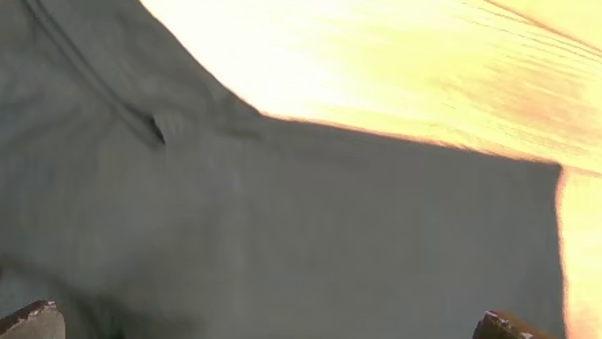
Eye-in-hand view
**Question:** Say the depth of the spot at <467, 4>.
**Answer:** 45.9 centimeters.

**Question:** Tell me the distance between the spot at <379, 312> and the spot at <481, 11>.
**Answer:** Approximately 32.9 centimeters.

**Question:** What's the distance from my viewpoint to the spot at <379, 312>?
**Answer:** Roughly 35.2 centimeters from the viewpoint.

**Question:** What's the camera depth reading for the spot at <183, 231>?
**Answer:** It's roughly 28.2 centimeters from the lens.

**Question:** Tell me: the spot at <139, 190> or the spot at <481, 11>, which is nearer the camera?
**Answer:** That's the spot at <139, 190>.

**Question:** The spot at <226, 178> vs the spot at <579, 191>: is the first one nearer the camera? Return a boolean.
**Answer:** true

